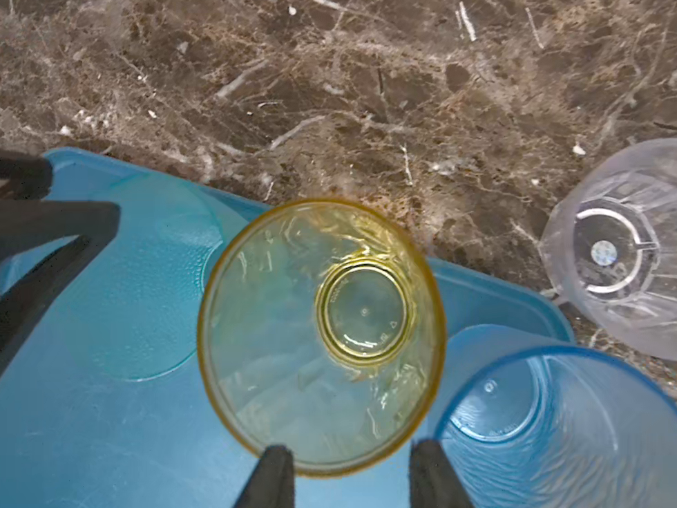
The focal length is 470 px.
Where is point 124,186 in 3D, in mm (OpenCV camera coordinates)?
(-148, -45, 324)

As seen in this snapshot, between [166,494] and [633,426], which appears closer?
[633,426]

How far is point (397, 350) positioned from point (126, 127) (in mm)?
273

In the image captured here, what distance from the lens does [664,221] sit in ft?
0.817

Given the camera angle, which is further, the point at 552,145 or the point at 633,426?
the point at 552,145

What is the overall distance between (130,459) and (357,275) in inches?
9.67

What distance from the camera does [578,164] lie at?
274mm

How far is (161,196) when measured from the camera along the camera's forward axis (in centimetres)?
31.7

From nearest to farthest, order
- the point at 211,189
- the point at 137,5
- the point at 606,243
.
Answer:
1. the point at 606,243
2. the point at 211,189
3. the point at 137,5

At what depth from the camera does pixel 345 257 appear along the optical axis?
15.9 centimetres

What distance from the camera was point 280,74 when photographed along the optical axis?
0.310m

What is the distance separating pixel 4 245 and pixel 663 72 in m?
0.333

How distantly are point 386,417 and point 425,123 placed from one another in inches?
7.58

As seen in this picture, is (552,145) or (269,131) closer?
(552,145)

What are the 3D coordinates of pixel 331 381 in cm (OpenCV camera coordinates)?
(-0.2, 3.9, 15.9)

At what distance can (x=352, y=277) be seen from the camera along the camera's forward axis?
0.159 metres

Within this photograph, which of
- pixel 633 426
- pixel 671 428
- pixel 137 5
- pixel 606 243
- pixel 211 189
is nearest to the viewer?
pixel 671 428

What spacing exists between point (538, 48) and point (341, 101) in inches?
5.07

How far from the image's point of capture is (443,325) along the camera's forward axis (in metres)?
0.150

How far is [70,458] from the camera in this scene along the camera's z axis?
33.1 cm

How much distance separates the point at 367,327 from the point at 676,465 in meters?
0.102

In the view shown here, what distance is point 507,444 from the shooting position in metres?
0.276

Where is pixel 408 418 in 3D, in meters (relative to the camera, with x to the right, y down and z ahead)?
(0.022, 0.047, 0.149)
